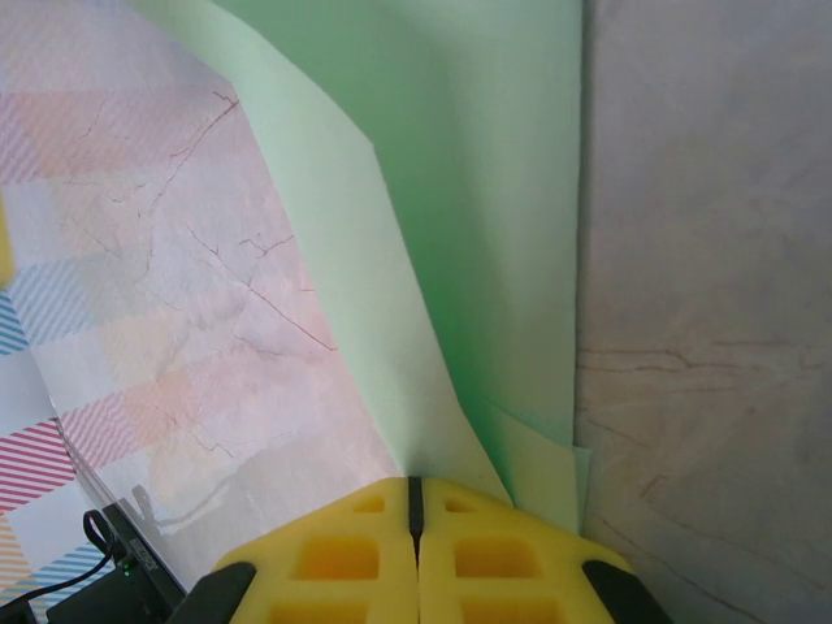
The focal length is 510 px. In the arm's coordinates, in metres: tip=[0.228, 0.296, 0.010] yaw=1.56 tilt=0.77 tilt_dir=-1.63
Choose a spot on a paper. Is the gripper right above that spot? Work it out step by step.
Paper: pixel (494, 195)
Spot straight below the gripper: (429, 497)
Gap right in the image: about 0.012 m
Gap up in the image: about 0.057 m
Image right, in the arm's axes = (cos(yaw), sin(yaw)) = (cos(1.56), sin(1.56)) = (0.011, 1.000)
Image up, in the arm's axes = (-sin(yaw), cos(yaw)) = (-1.000, 0.011)
Move = gap right * image right + gap up * image up = 0.012 * (0.011, 1.000) + 0.057 * (-1.000, 0.011) = (-0.057, 0.013) m
Goal = tip + move = (0.228, 0.296) + (-0.057, 0.013) = (0.171, 0.309) m
Distance to move = sqrt((-0.057)^2 + 0.013^2) = 0.058 m
Lined up (within 0.02 m)? 0.058 >= 0.02, so no
